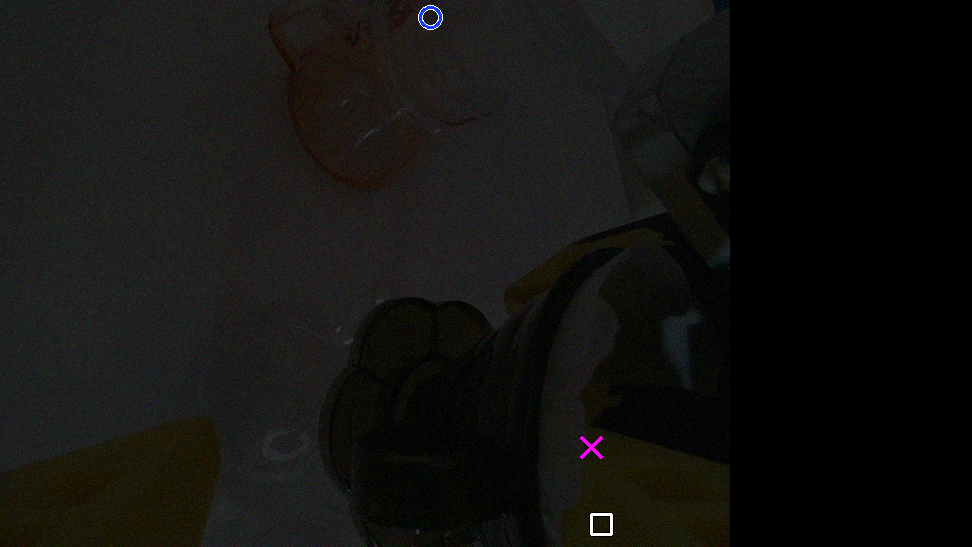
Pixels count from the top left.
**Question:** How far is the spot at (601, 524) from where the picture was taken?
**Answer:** 6.6 cm.

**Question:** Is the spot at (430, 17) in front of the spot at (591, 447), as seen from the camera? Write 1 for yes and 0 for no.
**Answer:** 0

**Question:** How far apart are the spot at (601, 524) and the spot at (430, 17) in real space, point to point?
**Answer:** 20.9 cm.

